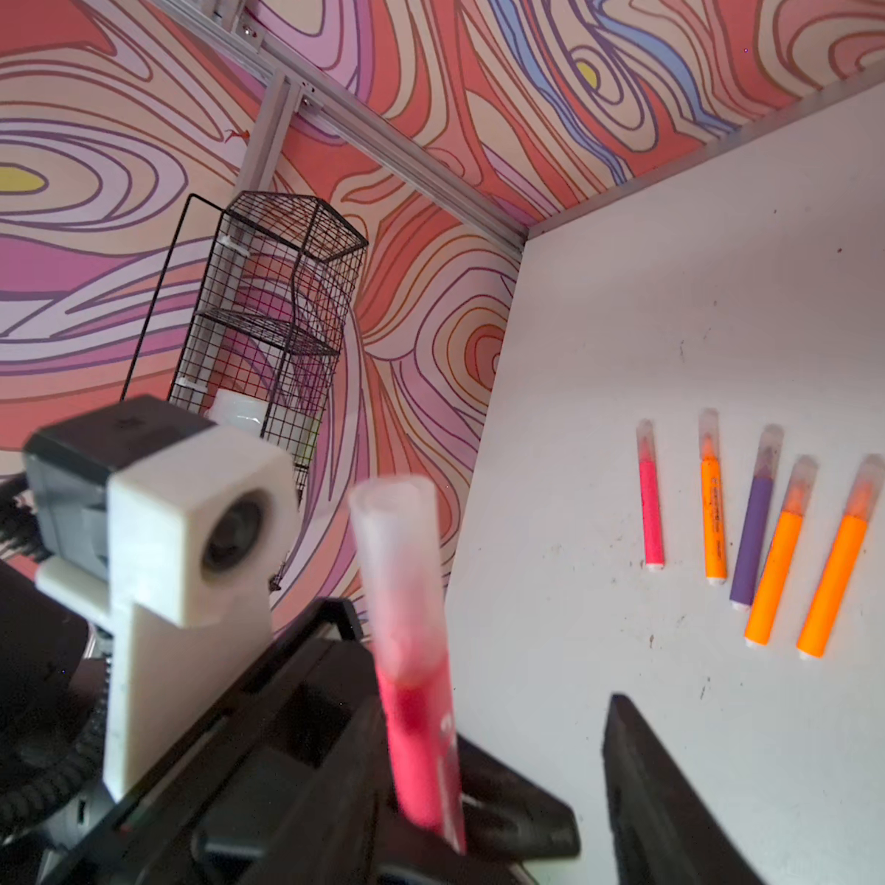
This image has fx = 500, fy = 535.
If this scene were split into depth-ordered layers for compositing, would the layer for the orange pen seen at (867, 484) sit above the layer for the translucent pen cap seen at (391, 502)?
(A) yes (B) no
B

If the image were rotated 90 degrees clockwise, would the orange pen seen at (867, 484) be below or above the translucent pen cap seen at (391, 502)?
(A) above (B) below
B

Could the gripper sweep through the whole left half of the photo and hit the purple pen seen at (769, 447)?
(A) yes (B) no
B

A pointer held at the translucent pen cap seen at (391, 502) should indicate the orange pen seen at (867, 484). Which way in the image does it aim horizontally, left or right?
(A) left (B) right
B

If you kept only the pixel columns with index below width / 2, would the purple pen seen at (769, 447) still be visible?
(A) yes (B) no
B

